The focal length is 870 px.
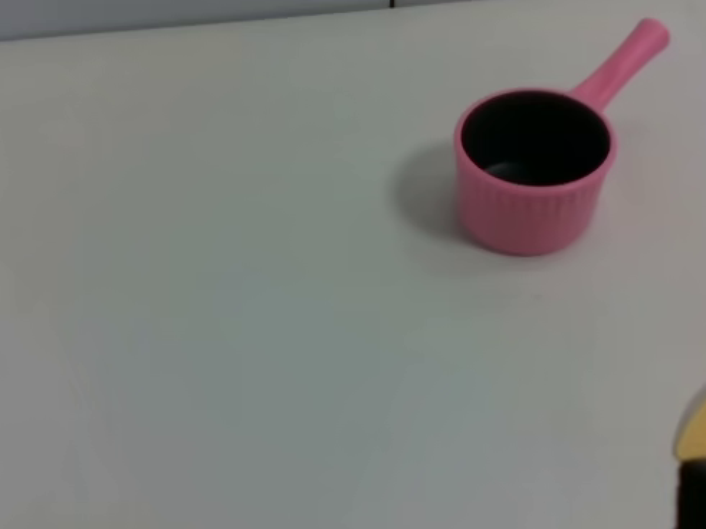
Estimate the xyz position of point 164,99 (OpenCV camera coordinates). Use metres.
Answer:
(-0.129, -0.113, 0.601)

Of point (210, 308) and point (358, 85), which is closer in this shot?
point (210, 308)

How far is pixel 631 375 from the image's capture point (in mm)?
440

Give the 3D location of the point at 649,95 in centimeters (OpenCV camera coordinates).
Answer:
(19.7, -11.2, 59.5)

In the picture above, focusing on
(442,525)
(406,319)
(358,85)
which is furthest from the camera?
(358,85)

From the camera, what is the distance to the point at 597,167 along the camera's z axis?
18.33 inches

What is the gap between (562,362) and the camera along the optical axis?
17.55 inches

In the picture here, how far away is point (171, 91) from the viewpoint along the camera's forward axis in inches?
23.90

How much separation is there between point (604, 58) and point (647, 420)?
0.984 feet

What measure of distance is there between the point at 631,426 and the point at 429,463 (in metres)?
0.099

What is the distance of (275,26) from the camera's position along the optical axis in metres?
0.660

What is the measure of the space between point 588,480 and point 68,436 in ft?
0.804

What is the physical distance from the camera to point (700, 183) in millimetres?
536

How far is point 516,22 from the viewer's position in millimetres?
656

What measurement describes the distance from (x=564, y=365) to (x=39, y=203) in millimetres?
321

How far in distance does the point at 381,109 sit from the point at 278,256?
148 millimetres

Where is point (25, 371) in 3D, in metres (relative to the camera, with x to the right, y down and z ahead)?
(-0.167, 0.055, 0.444)

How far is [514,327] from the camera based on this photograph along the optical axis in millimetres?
462

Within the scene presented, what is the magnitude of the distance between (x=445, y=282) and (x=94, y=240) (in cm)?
20.5

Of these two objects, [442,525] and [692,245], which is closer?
[442,525]

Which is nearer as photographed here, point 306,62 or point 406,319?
point 406,319

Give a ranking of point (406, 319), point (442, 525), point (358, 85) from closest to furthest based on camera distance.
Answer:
point (442, 525), point (406, 319), point (358, 85)

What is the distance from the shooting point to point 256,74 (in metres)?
0.620
